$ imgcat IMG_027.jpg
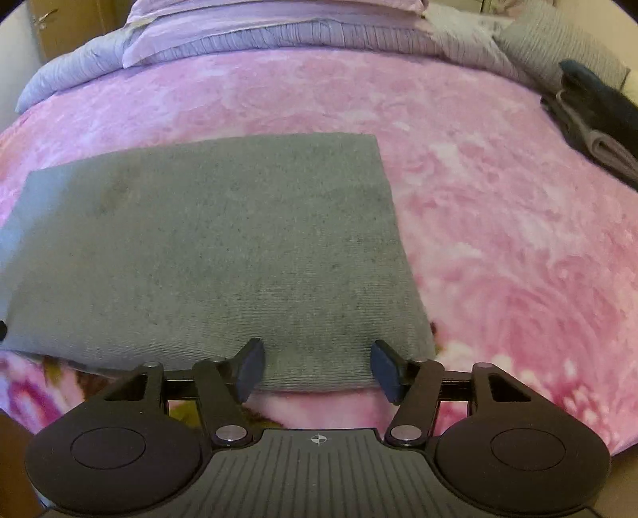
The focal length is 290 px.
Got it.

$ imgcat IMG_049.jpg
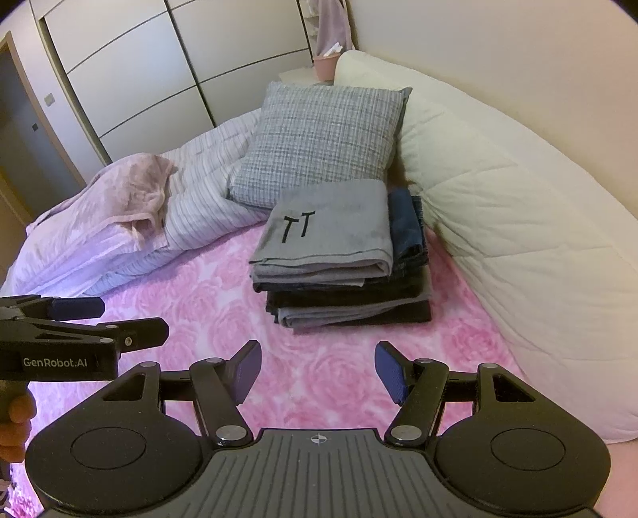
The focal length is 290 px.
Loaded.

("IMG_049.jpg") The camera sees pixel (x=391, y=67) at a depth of 730 mm.
